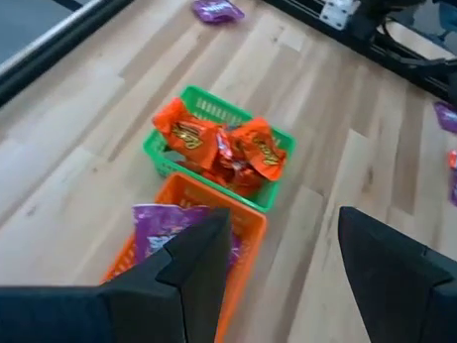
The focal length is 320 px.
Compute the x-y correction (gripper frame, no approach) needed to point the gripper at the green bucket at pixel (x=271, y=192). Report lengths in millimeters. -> Right 2 mm / down 96 mm
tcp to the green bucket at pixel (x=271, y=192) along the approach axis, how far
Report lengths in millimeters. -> 236 mm
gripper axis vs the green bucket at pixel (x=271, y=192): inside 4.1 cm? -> No
